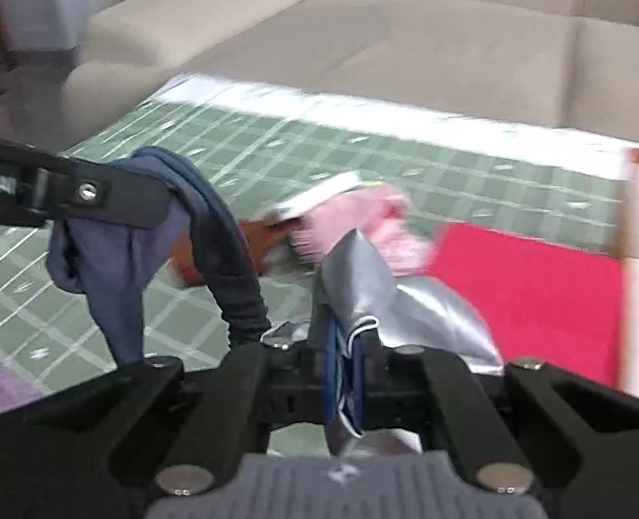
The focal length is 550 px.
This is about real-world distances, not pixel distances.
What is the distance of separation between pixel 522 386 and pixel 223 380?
5.2 centimetres

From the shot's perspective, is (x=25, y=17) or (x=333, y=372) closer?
(x=333, y=372)

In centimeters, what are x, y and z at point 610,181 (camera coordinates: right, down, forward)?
(32.6, -8.1, 54.8)

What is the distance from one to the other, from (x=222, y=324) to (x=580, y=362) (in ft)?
0.954

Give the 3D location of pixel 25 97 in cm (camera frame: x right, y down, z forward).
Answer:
(-133.9, -68.6, 212.7)

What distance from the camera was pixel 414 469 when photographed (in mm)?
64

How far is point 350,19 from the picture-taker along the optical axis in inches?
42.23

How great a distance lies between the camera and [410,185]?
0.578 metres

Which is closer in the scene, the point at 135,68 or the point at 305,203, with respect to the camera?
the point at 305,203

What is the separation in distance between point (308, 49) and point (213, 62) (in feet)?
0.588

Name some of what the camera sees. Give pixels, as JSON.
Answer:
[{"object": "dark band", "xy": [228, 271]}, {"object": "blue cloth", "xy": [115, 263]}]

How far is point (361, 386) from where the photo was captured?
0.110 metres

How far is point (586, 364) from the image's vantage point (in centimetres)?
23.8

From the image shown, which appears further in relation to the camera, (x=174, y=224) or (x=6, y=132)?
(x=6, y=132)

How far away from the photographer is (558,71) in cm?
81.8

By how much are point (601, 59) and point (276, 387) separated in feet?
3.091

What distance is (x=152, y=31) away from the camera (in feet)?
3.364

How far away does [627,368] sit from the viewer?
0.762 feet
